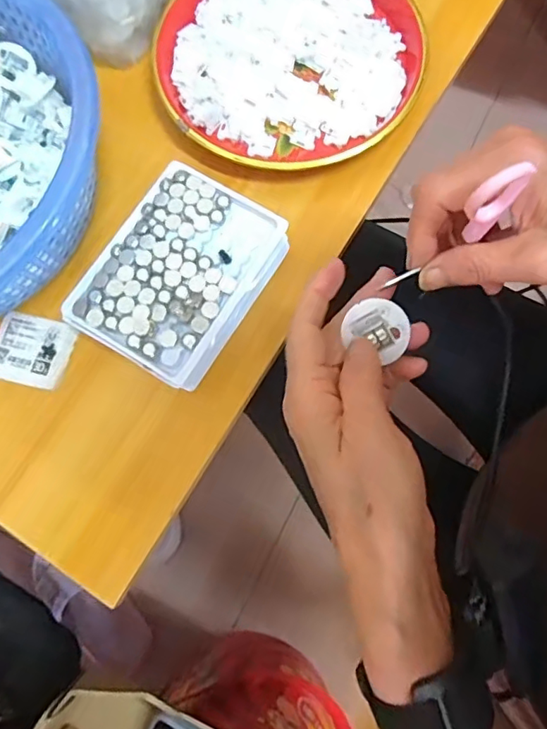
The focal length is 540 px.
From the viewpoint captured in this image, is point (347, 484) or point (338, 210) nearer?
point (347, 484)

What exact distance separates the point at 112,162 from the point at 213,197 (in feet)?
0.429

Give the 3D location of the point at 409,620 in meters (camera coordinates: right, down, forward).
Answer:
(0.054, 0.096, 0.223)

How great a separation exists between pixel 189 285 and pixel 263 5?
0.275 meters

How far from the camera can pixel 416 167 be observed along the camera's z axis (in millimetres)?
928

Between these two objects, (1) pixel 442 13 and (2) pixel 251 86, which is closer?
(2) pixel 251 86

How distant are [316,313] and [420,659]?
148mm

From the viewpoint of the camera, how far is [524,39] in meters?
0.898

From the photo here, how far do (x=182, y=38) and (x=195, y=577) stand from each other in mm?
735

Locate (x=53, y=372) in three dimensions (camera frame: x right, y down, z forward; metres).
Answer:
(-0.155, 0.002, 0.413)

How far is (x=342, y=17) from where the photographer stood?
43.0 centimetres

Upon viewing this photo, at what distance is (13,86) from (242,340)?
0.259 m

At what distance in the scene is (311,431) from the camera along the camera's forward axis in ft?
0.759

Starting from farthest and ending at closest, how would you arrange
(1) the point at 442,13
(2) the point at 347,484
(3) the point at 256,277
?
1. (1) the point at 442,13
2. (3) the point at 256,277
3. (2) the point at 347,484

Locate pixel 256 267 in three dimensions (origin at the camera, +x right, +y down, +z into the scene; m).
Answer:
(-0.010, -0.068, 0.363)

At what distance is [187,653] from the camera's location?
0.832m

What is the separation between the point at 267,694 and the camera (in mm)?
663

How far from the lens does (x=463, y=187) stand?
0.719 feet

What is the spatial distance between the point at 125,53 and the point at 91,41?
0.026m

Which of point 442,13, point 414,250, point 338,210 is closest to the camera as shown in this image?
point 414,250

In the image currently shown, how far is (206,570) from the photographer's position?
887 mm

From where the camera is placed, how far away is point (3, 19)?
38.3 centimetres
